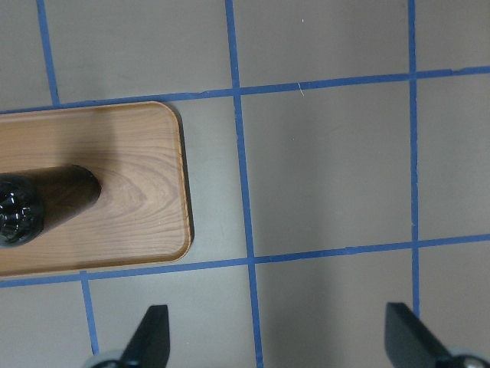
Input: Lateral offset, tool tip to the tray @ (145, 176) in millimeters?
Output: 156 millimetres left.
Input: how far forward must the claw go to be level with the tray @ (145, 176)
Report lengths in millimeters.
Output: Roughly 338 millimetres.
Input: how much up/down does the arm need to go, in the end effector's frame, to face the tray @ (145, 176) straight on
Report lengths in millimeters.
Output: 31 millimetres up.
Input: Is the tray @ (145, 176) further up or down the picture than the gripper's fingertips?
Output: Up.
